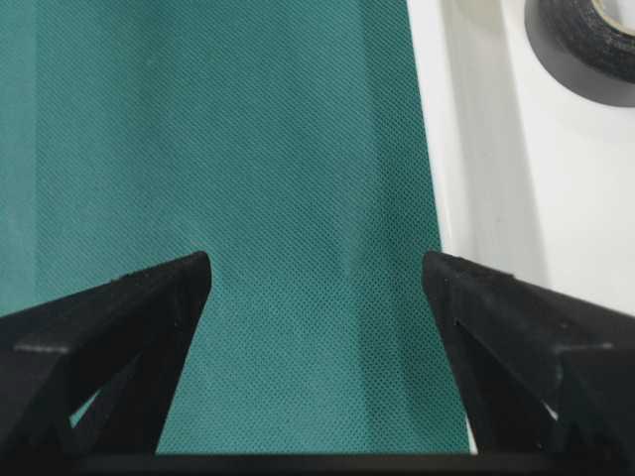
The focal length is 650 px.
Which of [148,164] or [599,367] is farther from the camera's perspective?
[148,164]

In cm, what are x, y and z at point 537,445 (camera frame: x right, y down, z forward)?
(4.0, 3.6, 11.5)

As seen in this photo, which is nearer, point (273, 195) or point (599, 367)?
point (599, 367)

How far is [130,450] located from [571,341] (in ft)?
0.250

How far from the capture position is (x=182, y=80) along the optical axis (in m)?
0.241

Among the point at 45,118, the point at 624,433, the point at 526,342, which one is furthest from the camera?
the point at 45,118

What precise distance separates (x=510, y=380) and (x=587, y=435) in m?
0.045

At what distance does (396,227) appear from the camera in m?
0.226

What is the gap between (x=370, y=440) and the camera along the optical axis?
21.4cm

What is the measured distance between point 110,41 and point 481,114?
14.2 cm

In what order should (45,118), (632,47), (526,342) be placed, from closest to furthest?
(526,342), (632,47), (45,118)

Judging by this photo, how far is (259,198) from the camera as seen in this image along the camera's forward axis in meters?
0.231

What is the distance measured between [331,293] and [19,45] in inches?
6.02

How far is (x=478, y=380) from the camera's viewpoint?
0.411ft

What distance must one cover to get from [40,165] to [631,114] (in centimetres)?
21.5

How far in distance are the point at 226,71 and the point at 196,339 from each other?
9.9 cm

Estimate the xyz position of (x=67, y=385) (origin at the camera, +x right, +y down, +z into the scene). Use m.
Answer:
(-0.032, 0.018, 0.085)

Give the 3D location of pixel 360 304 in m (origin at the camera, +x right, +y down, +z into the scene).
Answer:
(0.016, 0.020, 0.223)

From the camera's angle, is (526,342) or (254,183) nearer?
(526,342)

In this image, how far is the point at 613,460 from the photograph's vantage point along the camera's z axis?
78mm

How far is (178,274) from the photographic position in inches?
5.21

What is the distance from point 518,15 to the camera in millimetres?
238

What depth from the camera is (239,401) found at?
0.718 ft
